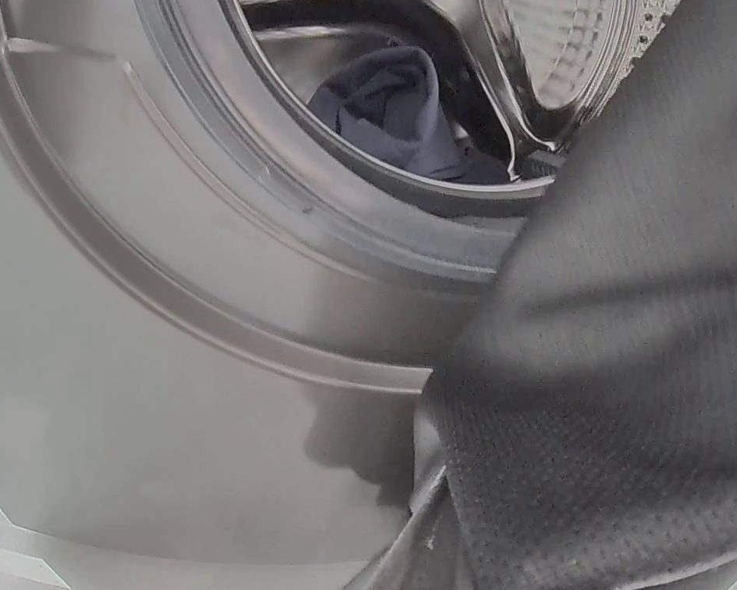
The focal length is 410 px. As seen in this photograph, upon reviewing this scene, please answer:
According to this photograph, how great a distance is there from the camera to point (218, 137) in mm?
135

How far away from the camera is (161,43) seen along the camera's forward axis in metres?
0.114

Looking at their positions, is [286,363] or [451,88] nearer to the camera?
[286,363]

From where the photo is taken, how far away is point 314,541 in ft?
0.906

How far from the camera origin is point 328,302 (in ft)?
0.603

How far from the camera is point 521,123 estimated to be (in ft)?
1.387

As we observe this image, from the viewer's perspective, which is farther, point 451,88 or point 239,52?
point 451,88

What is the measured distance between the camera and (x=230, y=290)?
17.5 cm

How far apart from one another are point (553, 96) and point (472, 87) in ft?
0.371

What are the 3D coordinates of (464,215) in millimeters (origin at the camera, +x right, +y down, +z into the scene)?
(51, -43, 213)

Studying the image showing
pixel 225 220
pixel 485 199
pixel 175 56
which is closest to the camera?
pixel 175 56

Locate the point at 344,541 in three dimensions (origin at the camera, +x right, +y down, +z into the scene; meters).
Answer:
(-0.025, 0.180, 0.282)

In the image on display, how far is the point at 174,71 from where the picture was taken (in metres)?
0.120

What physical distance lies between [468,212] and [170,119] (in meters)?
0.151

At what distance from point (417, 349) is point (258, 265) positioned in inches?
3.44

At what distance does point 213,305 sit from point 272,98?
9.0 cm

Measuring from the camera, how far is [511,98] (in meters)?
0.402

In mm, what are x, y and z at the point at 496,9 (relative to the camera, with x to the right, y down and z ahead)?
(117, -290, 335)

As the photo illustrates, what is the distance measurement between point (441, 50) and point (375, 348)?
322 mm

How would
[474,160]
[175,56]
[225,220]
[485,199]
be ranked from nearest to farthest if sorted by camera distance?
[175,56] < [225,220] < [485,199] < [474,160]

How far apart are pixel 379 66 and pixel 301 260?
0.637 feet

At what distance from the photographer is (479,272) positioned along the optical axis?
0.174 metres

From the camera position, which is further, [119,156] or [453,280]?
[453,280]
